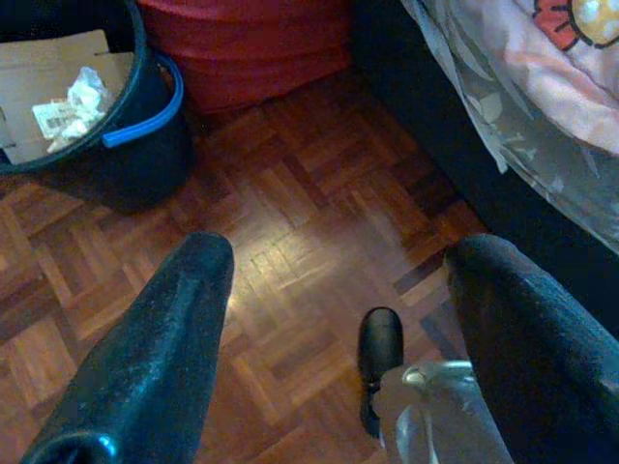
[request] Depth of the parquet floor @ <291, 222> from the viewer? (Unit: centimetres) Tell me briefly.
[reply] Depth: 71 cm.
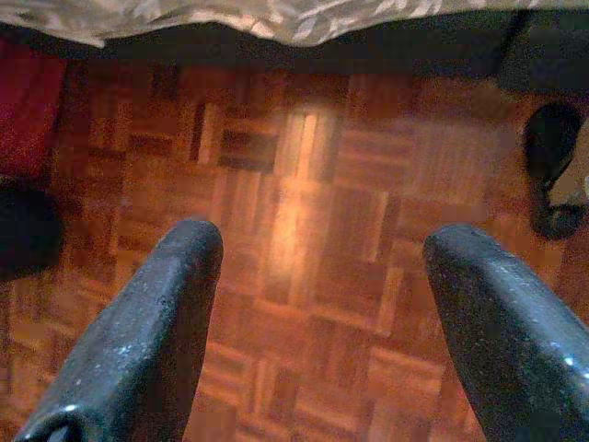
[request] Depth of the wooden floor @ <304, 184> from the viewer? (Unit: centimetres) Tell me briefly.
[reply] Depth: 71 cm.
